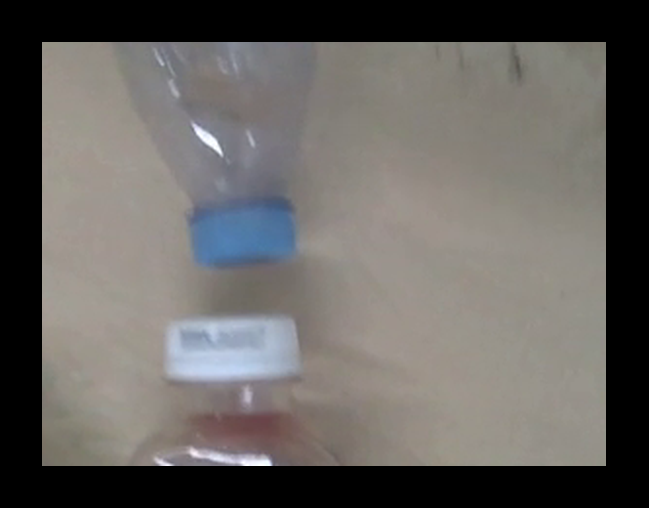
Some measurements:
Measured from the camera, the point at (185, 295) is 256 mm away.
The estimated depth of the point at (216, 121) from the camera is 231 mm.
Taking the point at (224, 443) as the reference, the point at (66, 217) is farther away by 45 mm.
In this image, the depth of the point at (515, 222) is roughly 258 mm.
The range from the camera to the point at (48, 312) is 256 mm.
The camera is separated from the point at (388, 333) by 255 mm.
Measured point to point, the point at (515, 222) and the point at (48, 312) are 158 mm apart.
